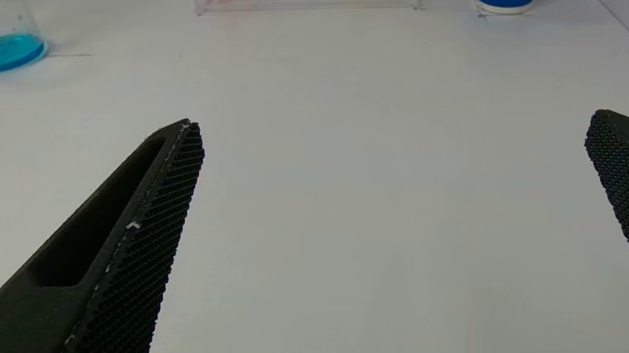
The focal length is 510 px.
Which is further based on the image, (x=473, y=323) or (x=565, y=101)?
(x=565, y=101)

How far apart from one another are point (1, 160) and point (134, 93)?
10.7cm

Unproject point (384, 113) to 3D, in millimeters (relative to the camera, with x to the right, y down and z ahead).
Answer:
(54, -48, 382)

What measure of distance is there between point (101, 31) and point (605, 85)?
47.6 centimetres

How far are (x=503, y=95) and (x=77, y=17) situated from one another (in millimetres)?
451

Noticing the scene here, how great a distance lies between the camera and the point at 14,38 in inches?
18.47

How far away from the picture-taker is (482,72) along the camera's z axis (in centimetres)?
41.8

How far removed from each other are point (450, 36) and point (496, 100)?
114 millimetres

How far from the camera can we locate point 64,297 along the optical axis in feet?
0.258

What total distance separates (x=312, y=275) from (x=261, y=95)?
189 millimetres

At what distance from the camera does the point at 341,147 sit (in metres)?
0.354

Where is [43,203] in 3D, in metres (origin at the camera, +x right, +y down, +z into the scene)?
(-0.169, 0.017, 0.334)

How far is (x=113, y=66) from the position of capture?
469 mm

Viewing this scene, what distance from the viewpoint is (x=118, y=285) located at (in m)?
0.085

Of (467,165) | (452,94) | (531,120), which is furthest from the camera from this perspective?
(452,94)

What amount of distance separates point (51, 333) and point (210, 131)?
31.5 centimetres

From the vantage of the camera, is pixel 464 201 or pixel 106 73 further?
pixel 106 73

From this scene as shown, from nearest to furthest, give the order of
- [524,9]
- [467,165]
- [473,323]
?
1. [473,323]
2. [467,165]
3. [524,9]

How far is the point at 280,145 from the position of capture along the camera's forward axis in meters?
0.360

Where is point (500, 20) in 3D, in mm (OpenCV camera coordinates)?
(187, -156, 490)

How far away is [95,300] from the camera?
3.11 inches

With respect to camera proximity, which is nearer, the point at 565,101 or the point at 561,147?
the point at 561,147

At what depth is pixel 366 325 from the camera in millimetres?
247
